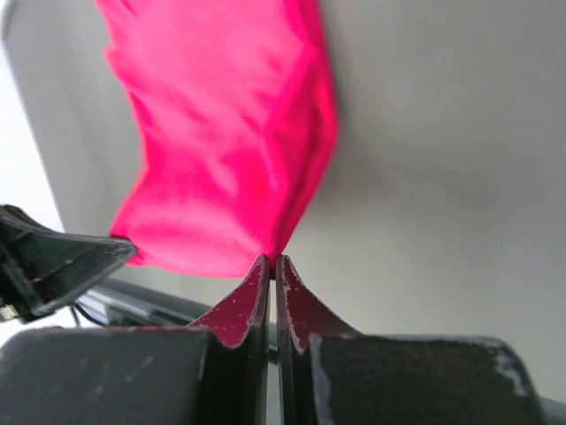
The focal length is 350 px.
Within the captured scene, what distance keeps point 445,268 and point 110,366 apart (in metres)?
0.182

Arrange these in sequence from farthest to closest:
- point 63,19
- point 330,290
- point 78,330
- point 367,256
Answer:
point 63,19, point 330,290, point 367,256, point 78,330

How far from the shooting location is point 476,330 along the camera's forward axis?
0.179 metres

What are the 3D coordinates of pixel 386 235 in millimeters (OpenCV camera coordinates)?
(60, 11, 200)

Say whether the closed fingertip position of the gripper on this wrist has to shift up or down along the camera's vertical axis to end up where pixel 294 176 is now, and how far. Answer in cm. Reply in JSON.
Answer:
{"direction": "up", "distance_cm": 4.1}

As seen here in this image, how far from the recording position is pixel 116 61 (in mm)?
323

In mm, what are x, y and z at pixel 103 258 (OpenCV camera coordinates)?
(-151, 36, 289)

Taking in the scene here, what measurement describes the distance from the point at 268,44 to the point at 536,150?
0.151 m

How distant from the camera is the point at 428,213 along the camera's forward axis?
0.592 ft

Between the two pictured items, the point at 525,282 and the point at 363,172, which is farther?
the point at 363,172

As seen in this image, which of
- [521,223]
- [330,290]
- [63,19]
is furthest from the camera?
[63,19]

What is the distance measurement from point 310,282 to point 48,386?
8.95 inches

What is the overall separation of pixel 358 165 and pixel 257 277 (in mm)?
112

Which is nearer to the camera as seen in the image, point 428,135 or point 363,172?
point 428,135

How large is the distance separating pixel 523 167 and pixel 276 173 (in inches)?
4.46

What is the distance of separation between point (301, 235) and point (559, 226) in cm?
14.6

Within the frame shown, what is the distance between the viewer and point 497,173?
154 mm

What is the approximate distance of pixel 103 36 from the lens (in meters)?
0.365

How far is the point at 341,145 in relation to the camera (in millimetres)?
205

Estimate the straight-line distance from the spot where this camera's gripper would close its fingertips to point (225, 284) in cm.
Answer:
19.4

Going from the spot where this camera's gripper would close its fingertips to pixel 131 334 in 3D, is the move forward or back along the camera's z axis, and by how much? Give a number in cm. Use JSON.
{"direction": "back", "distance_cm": 11.6}

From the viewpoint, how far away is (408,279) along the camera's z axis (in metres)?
0.198

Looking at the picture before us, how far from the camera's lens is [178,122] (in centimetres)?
28.1

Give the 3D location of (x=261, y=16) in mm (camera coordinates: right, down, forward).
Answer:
(-13, -119, 205)

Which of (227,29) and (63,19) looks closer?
(227,29)

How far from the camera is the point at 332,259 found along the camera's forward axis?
0.762 ft

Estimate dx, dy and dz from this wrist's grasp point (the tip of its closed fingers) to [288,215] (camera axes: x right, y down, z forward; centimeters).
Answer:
(0.7, -2.0, 2.9)
